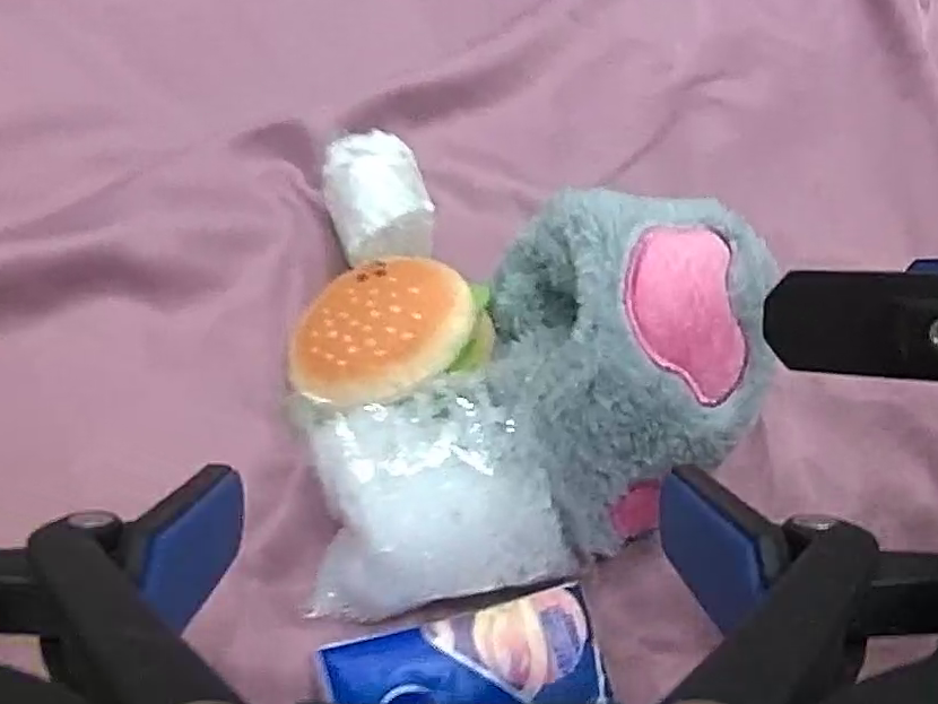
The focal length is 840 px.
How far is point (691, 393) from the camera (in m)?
0.206
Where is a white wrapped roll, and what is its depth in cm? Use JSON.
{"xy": [376, 192], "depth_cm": 26.0}
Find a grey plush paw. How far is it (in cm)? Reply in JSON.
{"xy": [634, 350], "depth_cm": 19.8}
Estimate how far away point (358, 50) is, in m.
0.333
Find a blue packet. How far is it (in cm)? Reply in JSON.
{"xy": [465, 667], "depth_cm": 19.7}
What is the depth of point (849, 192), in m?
0.343
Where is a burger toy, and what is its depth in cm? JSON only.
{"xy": [380, 333], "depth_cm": 22.7}
